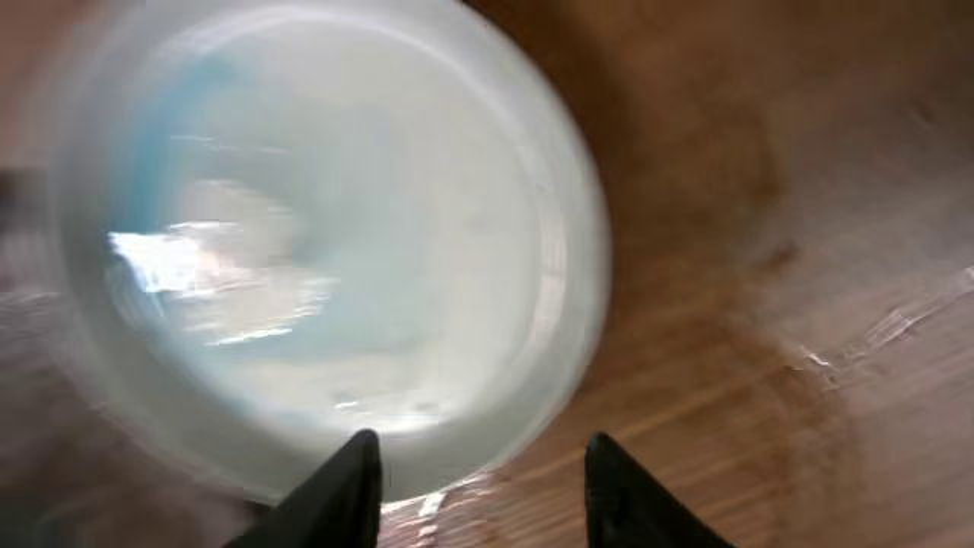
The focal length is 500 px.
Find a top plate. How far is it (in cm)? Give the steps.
Location: (321, 244)
Endpoints: (55, 251), (607, 251)
Span in the image = 607 - 55 = 552 px
Actual span ≈ 21.2 cm
Depth = focal length × actual span / span in the image = 500 × 21.2 / 552 = 19.2 cm
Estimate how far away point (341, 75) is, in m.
0.164
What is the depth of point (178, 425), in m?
0.197
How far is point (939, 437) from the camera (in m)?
0.191
